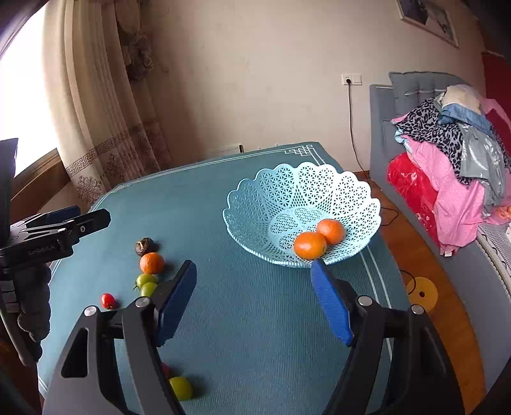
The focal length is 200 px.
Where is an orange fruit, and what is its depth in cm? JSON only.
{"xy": [309, 245], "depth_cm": 22.3}
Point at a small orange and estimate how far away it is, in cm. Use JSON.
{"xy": [151, 262], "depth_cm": 25.6}
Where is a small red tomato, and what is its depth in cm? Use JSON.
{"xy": [107, 298], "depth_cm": 22.0}
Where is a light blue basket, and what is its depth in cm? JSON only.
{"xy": [279, 205], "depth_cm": 33.2}
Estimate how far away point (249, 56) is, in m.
1.063
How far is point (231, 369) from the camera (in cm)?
15.4
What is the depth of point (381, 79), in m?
1.091
